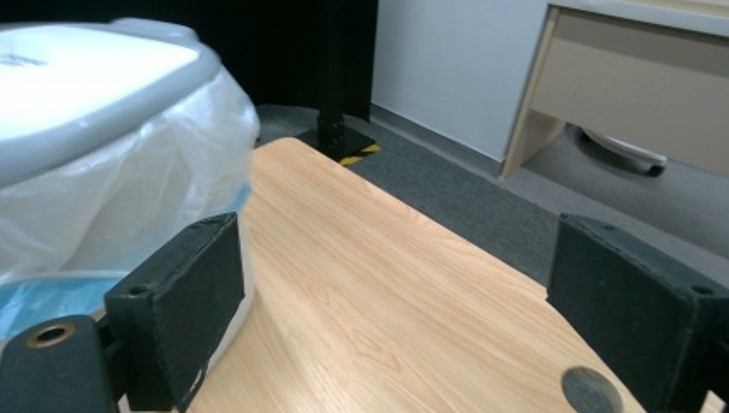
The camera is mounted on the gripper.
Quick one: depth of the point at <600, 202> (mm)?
About 1454 mm.
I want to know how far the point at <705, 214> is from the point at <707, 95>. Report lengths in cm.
About 61.3 cm.
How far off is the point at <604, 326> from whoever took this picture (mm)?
About 79 mm.
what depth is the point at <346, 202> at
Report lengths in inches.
About 20.6 in.
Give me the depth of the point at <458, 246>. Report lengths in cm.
About 46.0 cm.
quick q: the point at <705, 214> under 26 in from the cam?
No.
